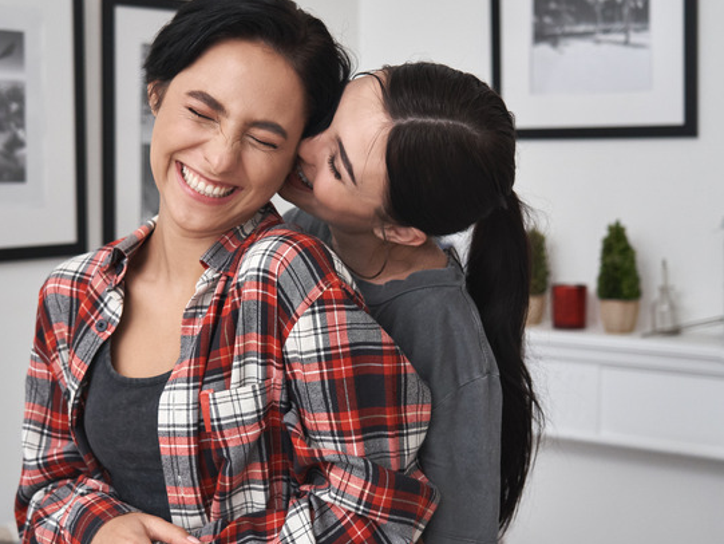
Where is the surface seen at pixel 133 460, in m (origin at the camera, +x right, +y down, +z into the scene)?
(-0.30, 0.24, 1.31)

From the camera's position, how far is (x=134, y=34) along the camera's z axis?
2.98m

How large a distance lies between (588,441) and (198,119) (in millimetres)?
2190

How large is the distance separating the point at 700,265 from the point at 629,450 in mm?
616

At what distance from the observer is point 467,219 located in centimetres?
134

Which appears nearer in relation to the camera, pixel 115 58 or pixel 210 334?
pixel 210 334

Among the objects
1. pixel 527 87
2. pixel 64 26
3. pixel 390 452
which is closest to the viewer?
pixel 390 452

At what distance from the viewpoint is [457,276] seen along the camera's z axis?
137 cm

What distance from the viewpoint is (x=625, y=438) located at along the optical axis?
302 centimetres

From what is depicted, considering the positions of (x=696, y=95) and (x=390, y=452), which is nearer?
(x=390, y=452)

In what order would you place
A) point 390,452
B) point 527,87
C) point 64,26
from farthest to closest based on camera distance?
point 527,87
point 64,26
point 390,452

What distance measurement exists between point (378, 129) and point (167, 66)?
280mm

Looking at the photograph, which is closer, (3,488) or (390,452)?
(390,452)

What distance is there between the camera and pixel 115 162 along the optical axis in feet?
9.78

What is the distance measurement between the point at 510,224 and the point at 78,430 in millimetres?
664

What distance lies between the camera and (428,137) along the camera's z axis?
4.12ft

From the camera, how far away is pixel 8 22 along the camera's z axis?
2.67 meters

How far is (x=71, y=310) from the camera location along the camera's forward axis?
54.5 inches

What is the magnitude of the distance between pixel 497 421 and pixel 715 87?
2.04m

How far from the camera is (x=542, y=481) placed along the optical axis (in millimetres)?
3379

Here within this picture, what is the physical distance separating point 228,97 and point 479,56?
7.64ft

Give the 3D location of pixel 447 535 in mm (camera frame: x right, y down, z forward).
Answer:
(106, 327, 1268)

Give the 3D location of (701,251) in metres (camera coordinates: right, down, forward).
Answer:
(1.01, -0.06, 3.05)
